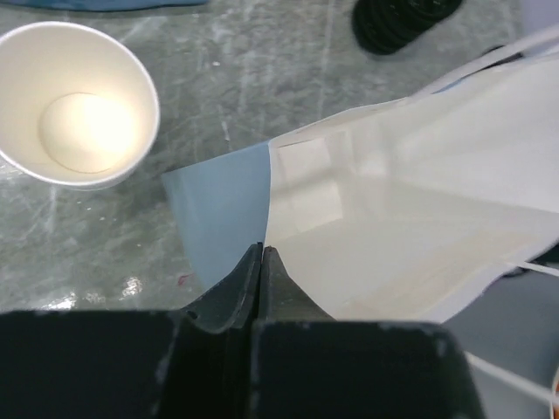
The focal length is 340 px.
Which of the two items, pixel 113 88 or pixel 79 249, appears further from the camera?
pixel 79 249

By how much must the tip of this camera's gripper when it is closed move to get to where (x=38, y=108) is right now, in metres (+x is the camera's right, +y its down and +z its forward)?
(-0.162, -0.090, 0.087)

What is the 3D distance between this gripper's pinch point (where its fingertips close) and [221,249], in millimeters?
240

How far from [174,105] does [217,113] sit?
4.8 cm

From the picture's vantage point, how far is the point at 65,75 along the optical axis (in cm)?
22.5

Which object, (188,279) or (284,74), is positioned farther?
(284,74)

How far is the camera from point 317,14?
1.438 ft

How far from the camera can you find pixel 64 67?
21.6 centimetres

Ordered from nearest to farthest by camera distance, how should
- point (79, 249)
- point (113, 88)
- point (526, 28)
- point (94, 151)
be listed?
1. point (113, 88)
2. point (94, 151)
3. point (79, 249)
4. point (526, 28)

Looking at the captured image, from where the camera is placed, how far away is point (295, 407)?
0.094 feet

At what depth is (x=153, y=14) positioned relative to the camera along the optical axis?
357 millimetres

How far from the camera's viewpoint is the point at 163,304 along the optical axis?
14.48 inches

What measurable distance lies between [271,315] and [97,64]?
0.214 meters

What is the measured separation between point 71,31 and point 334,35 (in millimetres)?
351

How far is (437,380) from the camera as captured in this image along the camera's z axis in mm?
30

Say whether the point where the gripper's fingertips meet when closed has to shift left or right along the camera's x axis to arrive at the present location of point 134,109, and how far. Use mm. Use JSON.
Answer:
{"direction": "left", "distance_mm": 96}

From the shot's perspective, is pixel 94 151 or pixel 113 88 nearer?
pixel 113 88

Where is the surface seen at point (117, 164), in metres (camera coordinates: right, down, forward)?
(-0.124, -0.036, 0.262)

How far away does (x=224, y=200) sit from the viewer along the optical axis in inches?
15.00

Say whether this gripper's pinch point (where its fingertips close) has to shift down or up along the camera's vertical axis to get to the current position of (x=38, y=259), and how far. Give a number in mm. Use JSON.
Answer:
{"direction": "down", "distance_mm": 28}

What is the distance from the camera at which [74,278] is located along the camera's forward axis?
1.092 ft

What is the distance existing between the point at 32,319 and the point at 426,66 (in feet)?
1.947

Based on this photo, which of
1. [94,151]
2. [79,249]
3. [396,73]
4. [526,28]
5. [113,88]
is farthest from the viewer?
[526,28]

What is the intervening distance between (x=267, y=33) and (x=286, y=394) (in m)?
0.447

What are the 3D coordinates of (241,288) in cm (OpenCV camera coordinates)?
(-1.0, 2.1, 9.5)

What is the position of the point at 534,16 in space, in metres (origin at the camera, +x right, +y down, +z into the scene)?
(0.475, -0.364, 0.630)

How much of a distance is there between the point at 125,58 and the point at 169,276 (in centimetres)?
23.6
